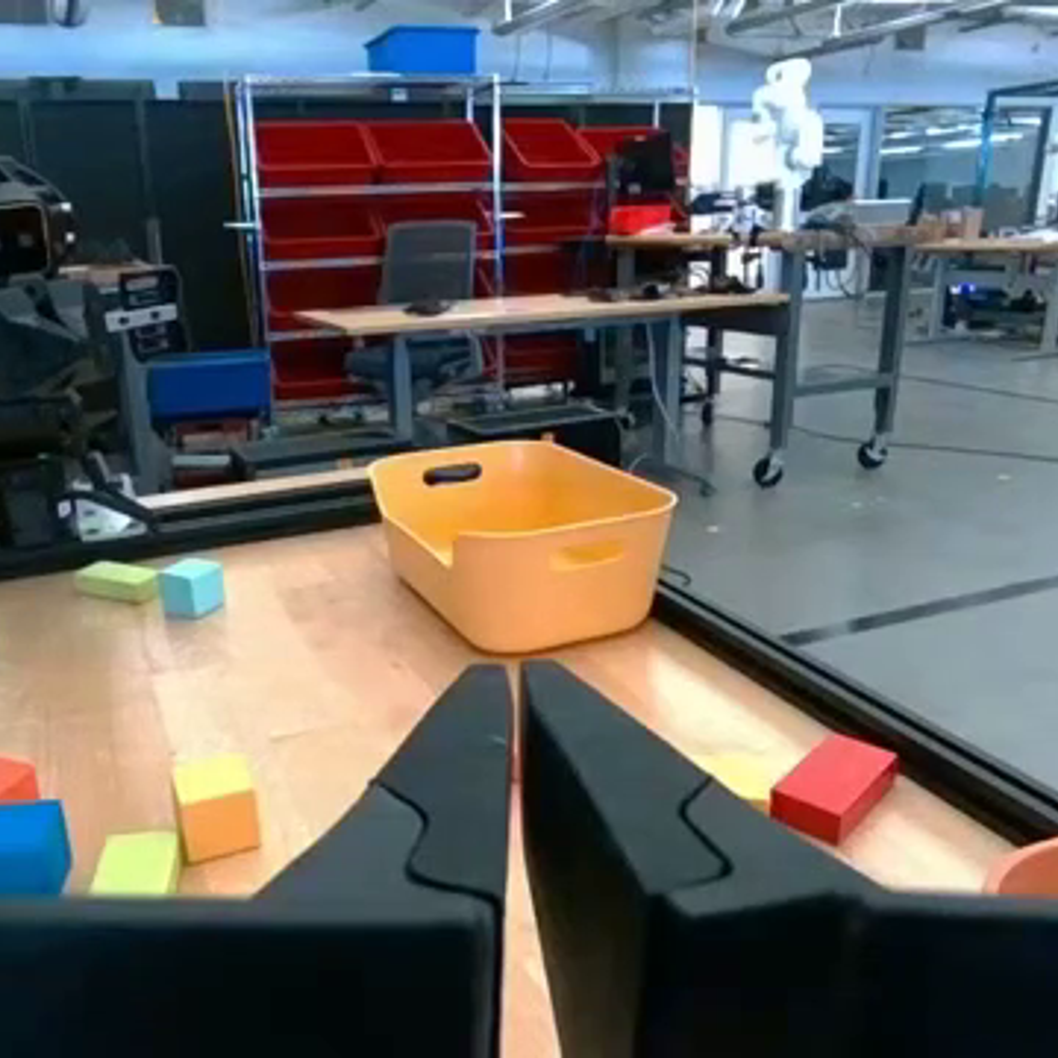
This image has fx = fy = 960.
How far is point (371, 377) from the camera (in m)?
3.58
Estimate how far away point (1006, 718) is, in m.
1.99
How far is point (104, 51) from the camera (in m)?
4.39
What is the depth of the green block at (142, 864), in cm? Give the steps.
Actual span ~ 3.1 cm
Edges: (98, 864), (177, 864)
Span in pixels = 177 - 98 = 79 px
Distance = focal length * actual span / span in pixels = 960 * 3.1 / 79 = 37.7 cm
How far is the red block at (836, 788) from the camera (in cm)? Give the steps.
Actual span ~ 3.3 cm
Edges: (802, 759), (864, 813)
Span in pixels = sqrt((864 - 802)**2 + (813 - 759)**2) = 82 px
Distance = focal length * actual span / span in pixels = 960 * 3.3 / 82 = 38.6 cm
